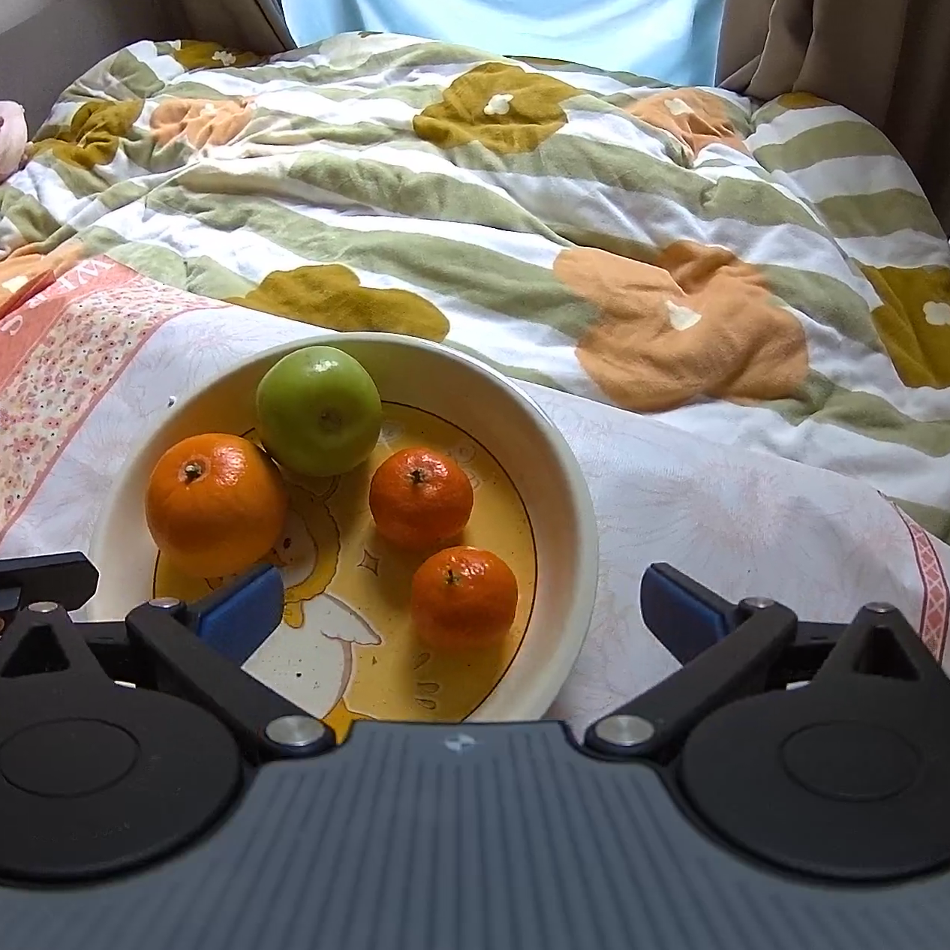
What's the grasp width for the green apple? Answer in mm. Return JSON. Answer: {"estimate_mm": 51}
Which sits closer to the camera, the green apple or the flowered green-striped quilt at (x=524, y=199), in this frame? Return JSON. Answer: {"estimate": "green apple"}
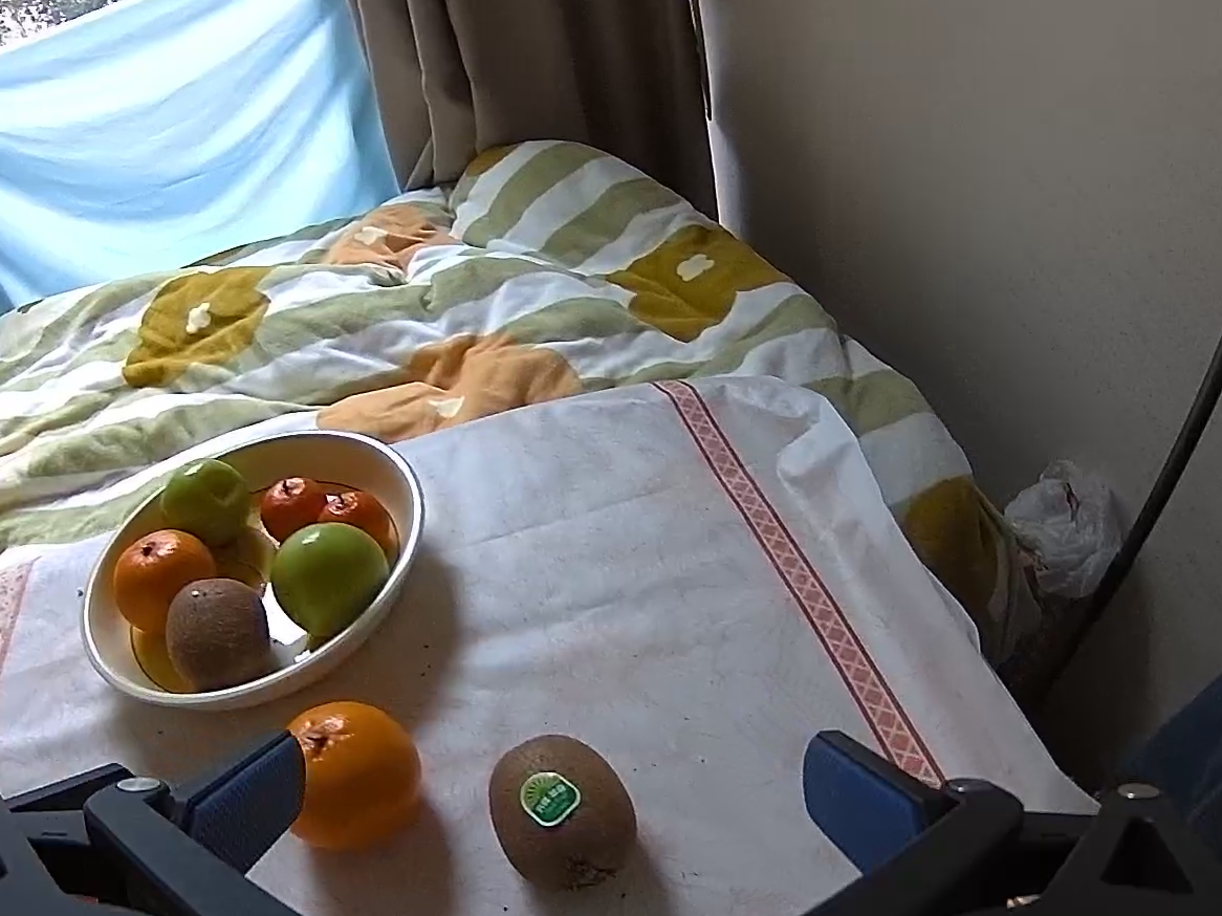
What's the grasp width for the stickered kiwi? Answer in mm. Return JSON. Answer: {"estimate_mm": 50}
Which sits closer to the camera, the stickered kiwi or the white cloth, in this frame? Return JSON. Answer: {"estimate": "stickered kiwi"}
